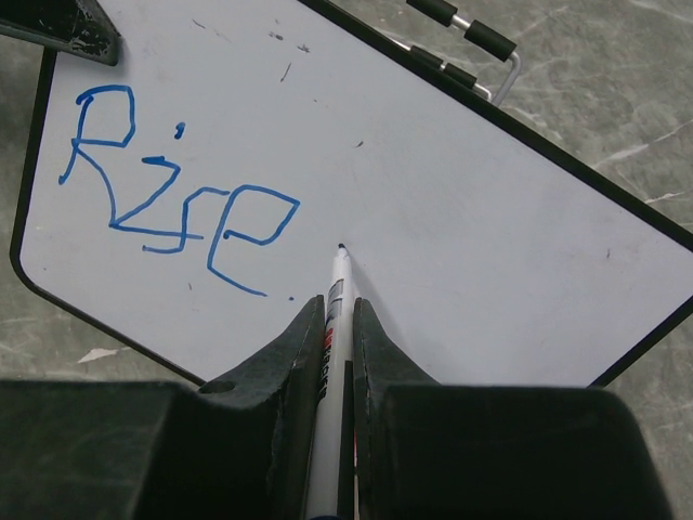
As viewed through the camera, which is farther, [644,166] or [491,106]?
[644,166]

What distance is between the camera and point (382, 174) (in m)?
0.188

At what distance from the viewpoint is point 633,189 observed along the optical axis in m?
0.312

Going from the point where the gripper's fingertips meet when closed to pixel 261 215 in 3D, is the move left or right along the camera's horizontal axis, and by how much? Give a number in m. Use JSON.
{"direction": "left", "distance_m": 0.039}

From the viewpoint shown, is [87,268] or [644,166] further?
[644,166]

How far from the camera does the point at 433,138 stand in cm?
17.8

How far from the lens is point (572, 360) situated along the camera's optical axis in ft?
0.675

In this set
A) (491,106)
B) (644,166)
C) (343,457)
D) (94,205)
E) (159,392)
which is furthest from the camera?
(644,166)

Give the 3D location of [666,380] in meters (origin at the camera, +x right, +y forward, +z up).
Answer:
(0.209, 0.282, -0.082)

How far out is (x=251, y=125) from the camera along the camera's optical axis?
0.189 metres

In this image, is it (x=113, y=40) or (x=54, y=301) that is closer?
(x=113, y=40)

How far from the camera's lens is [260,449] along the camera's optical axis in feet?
0.174

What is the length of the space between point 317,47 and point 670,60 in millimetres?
318

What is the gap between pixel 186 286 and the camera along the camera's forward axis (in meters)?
0.226

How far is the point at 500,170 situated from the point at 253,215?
0.114m

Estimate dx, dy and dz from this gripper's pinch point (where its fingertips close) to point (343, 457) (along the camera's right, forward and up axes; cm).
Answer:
(0.3, -6.5, -2.1)

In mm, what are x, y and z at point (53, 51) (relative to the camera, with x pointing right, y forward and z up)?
(-135, 189, 92)

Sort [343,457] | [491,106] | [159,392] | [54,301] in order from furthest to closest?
[54,301] → [491,106] → [343,457] → [159,392]

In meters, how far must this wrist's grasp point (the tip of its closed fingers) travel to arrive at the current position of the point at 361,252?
0.058

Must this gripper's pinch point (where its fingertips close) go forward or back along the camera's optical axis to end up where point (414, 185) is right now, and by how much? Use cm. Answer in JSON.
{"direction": "forward", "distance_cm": 3.8}

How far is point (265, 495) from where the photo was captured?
6.6cm

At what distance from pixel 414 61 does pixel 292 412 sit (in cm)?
14.4

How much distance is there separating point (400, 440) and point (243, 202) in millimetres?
184

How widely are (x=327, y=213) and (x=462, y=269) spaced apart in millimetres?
68

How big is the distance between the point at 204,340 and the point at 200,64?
0.142 m

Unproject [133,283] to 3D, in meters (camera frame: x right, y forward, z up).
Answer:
(-0.121, 0.231, -0.014)

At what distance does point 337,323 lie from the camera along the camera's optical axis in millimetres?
133
